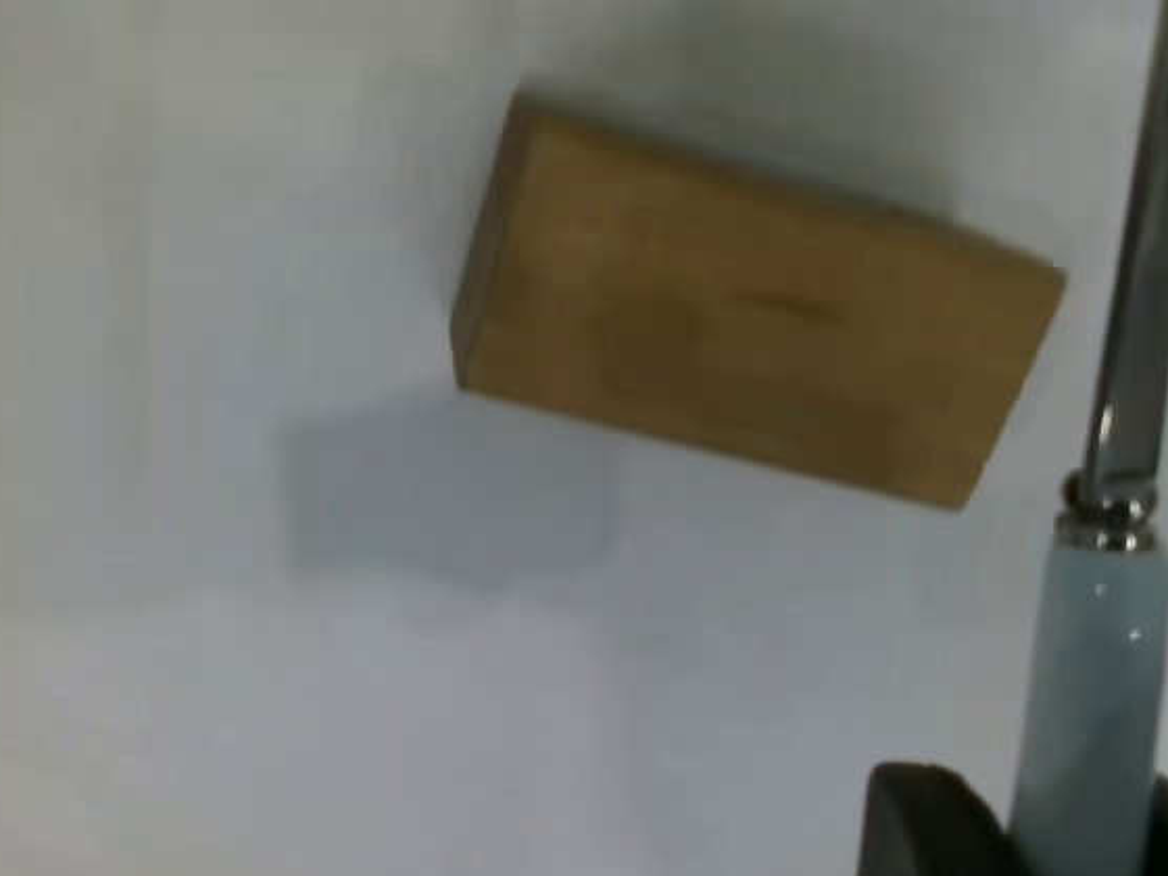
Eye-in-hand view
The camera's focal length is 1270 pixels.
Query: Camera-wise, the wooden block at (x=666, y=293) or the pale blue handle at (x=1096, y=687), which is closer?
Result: The pale blue handle, I think.
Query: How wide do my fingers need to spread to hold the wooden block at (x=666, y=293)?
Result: Somewhere near 3.1 centimeters.
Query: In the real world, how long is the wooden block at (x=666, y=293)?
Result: That's around 6.7 centimeters.
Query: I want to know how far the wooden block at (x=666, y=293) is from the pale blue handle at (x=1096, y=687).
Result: Roughly 6.3 centimeters in a straight line.
